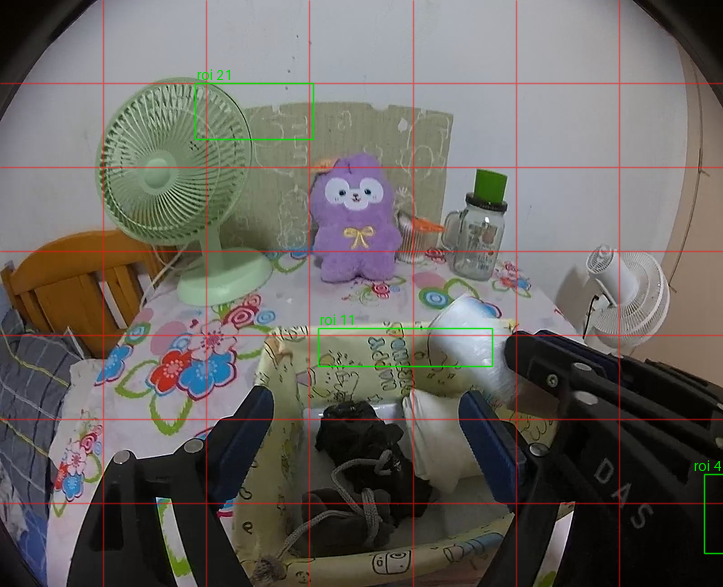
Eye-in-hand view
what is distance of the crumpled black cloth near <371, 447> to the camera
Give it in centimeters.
16.8 centimetres
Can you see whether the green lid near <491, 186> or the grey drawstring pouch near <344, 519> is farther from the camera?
the green lid
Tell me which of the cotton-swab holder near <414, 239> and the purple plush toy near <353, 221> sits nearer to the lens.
the purple plush toy
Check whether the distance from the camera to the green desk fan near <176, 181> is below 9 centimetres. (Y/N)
N
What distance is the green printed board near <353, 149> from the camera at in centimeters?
43.0 centimetres
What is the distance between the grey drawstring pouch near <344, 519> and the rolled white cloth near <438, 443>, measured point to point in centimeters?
8.0 centimetres
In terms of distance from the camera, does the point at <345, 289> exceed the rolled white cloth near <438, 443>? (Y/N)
Y
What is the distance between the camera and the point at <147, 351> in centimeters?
28.5 centimetres
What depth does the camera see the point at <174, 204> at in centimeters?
24.3 centimetres
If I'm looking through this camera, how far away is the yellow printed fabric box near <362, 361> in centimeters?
20.2 centimetres
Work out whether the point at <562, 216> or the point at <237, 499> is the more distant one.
the point at <562, 216>
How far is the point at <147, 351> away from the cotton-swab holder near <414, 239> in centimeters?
45.0 centimetres
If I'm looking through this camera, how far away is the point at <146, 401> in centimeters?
22.6 centimetres
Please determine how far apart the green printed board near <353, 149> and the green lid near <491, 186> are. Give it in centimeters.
24.4 centimetres
